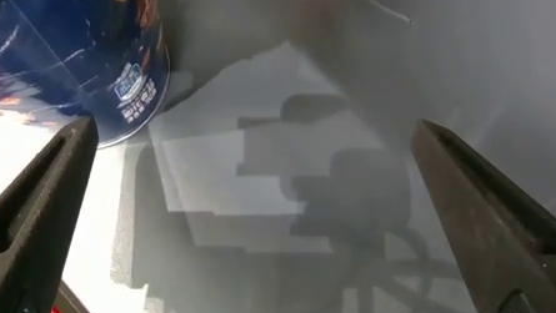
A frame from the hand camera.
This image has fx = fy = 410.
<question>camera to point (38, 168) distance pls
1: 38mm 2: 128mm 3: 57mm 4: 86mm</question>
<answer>4</answer>
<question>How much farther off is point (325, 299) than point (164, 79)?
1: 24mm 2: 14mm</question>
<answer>1</answer>
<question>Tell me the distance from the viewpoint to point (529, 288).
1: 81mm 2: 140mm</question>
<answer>1</answer>
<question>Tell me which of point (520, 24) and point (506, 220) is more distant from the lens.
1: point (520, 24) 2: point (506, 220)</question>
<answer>1</answer>
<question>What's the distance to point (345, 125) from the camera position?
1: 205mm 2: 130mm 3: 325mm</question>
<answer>1</answer>
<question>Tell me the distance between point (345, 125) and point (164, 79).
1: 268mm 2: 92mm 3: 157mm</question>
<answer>2</answer>
